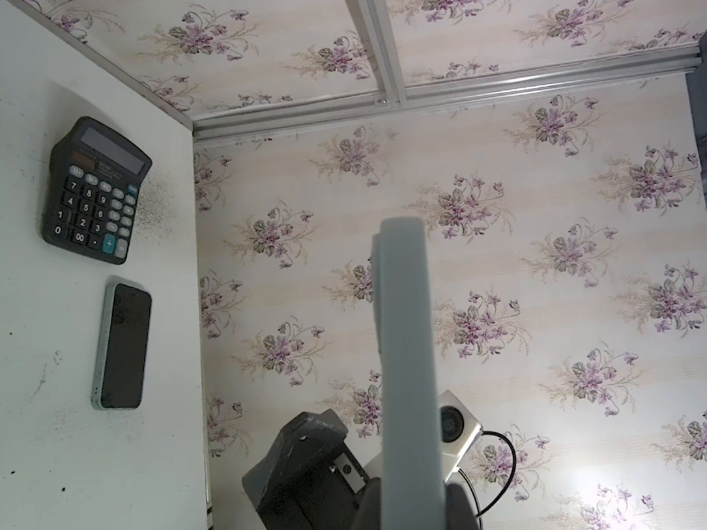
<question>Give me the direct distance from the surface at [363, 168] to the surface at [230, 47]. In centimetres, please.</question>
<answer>29.6</answer>
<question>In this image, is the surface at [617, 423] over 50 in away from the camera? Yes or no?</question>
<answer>no</answer>
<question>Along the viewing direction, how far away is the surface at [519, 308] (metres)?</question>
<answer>0.786</answer>
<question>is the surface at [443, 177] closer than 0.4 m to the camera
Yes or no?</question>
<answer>no</answer>
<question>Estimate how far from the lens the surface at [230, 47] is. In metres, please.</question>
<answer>0.707</answer>
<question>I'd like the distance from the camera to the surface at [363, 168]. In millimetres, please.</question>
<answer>864</answer>
